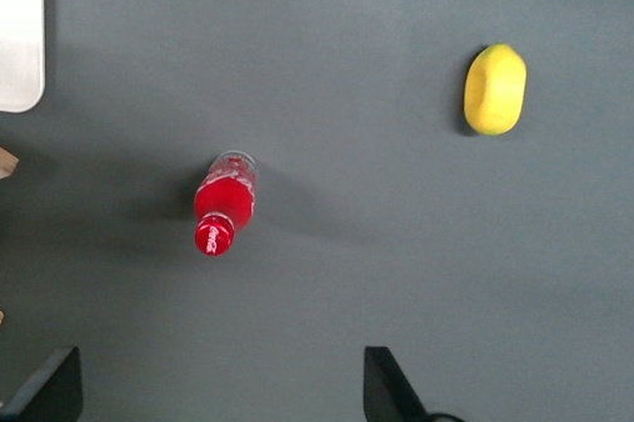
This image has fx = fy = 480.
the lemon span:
0.088m
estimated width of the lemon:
0.054m
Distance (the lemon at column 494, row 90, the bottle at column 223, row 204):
0.277m
